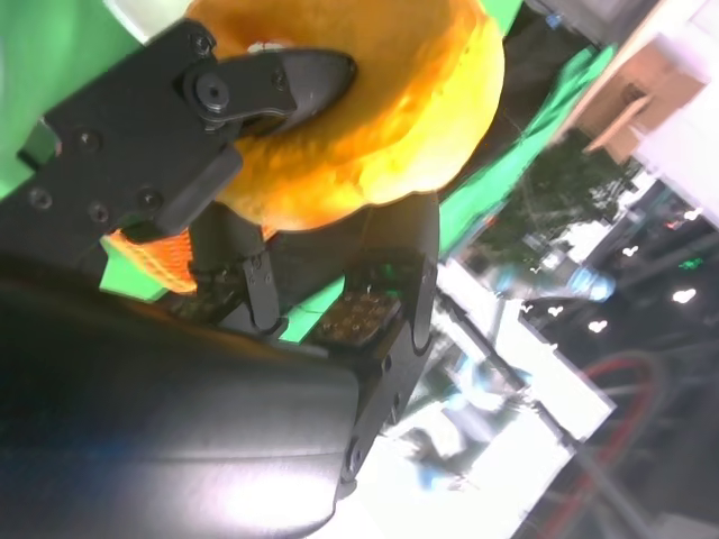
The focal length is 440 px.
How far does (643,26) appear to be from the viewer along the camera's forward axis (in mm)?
1694

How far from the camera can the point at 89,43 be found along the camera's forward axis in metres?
0.251

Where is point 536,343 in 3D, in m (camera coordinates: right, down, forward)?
(0.745, 0.323, 1.887)

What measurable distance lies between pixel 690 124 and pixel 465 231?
1.505 m

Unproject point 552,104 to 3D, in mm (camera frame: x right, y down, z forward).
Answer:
(466, -406, 1077)

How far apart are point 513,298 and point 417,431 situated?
60.4 cm

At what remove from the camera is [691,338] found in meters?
4.334

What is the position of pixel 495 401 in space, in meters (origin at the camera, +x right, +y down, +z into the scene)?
(0.494, 0.500, 1.638)

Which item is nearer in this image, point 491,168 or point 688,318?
point 491,168

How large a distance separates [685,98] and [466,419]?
179.2cm

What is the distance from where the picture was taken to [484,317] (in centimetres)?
184.8

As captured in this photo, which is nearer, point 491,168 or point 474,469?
point 491,168

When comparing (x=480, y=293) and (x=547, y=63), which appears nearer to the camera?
(x=547, y=63)

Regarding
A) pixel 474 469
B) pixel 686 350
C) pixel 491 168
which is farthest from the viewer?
pixel 686 350

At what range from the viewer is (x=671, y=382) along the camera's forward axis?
4.310m

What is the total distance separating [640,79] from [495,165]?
4.949 feet

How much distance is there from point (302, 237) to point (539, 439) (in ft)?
4.870

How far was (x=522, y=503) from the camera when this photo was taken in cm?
172.8

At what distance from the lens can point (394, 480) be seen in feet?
5.731

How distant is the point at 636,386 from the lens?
455.5 cm

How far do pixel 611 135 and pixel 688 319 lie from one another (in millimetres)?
3239

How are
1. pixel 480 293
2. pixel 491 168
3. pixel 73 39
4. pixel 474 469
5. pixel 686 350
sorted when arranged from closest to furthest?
pixel 73 39, pixel 491 168, pixel 474 469, pixel 480 293, pixel 686 350

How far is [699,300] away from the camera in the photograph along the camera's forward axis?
4.402 m
